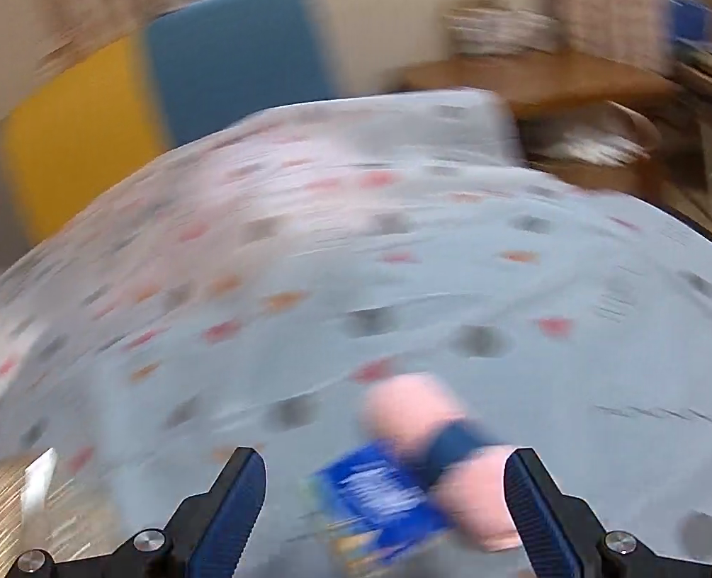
<question>How far off is the spot at (291, 370) from whoever took this picture?</question>
<answer>34.2 centimetres.</answer>
<question>Need depth of the spot at (300, 410) from the camera.</question>
<answer>31.1 centimetres.</answer>
<question>Which one is less deep in the scene, the spot at (673, 240) or the blue card seen at (378, 503)?</question>
<answer>The blue card seen at (378, 503).</answer>
